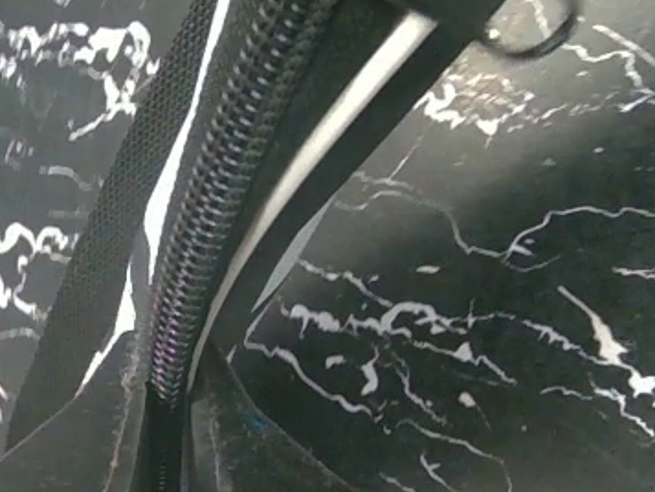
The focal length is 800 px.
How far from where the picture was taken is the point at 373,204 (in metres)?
0.38

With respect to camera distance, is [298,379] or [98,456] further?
[298,379]

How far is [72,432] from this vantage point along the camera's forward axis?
0.297 feet

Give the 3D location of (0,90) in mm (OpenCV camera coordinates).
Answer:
(-228, -109, 527)

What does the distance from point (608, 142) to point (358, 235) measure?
11.5cm

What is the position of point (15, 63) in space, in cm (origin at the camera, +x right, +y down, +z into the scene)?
(-21.2, -12.5, 51.5)

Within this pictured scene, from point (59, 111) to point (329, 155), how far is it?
439mm

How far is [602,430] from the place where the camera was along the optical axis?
335mm

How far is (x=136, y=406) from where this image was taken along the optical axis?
10.2cm

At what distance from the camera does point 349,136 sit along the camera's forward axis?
0.10m

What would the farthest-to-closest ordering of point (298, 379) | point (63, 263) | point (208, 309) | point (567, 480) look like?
1. point (63, 263)
2. point (298, 379)
3. point (567, 480)
4. point (208, 309)

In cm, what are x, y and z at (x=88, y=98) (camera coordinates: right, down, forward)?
(-14.8, -9.2, 47.9)

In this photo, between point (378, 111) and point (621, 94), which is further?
point (621, 94)

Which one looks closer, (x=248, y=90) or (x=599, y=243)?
(x=248, y=90)

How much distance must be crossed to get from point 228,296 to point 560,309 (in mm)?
253

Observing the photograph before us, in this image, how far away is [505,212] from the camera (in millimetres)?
348

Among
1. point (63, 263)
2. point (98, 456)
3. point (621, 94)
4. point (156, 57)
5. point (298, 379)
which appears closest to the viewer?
point (98, 456)

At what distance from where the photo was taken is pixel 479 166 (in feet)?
1.15

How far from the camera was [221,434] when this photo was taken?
94 mm

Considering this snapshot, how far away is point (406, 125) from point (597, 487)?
0.17 m

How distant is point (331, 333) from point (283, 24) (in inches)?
12.59

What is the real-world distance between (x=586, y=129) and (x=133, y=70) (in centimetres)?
25.3

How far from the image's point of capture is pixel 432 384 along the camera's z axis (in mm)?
373
